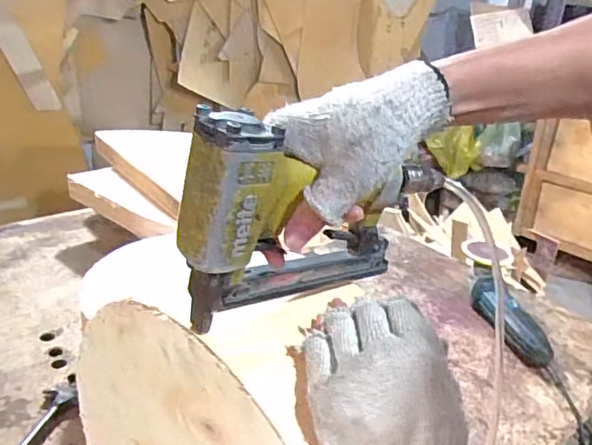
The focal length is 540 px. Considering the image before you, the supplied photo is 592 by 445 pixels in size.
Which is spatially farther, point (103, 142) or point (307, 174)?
point (103, 142)

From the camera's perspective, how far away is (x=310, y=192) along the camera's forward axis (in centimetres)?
33.0

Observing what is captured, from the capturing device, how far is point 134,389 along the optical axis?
0.429m

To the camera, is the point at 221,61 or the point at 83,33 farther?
the point at 221,61

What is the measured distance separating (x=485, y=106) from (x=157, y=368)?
11.60 inches

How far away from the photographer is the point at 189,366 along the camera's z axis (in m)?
0.362

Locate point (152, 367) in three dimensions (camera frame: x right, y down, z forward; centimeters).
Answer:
(-10.6, 10.7, 40.1)

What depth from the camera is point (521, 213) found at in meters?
2.456

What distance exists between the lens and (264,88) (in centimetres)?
210.7

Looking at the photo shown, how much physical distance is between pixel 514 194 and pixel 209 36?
1567 millimetres

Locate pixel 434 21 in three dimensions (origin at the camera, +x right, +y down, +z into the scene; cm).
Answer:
(64.0, -93.0, 251.2)

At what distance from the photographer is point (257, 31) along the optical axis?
2028 millimetres

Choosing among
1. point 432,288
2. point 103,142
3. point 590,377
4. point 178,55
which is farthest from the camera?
point 178,55

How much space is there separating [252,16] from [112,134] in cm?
99.4

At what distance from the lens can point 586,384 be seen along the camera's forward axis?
2.755ft

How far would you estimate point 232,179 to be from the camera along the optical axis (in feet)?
0.955

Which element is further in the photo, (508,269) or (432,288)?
(508,269)

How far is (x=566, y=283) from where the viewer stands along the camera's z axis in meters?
2.528

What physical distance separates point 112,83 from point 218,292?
155.8 centimetres

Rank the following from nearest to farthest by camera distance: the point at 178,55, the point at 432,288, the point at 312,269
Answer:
the point at 312,269
the point at 432,288
the point at 178,55

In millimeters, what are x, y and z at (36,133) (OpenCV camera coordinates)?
(-752, -258, 1573)

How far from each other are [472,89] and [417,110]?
0.045m

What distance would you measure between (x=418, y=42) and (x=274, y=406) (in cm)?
240.7
